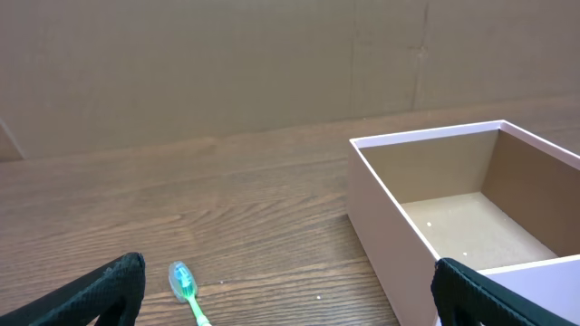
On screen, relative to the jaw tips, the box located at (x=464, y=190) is higher.
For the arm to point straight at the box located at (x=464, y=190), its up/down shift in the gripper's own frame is 12.7 centimetres down.
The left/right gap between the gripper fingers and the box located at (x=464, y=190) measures 22.7 centimetres right.
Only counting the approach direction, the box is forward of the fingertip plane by 25.8 centimetres.
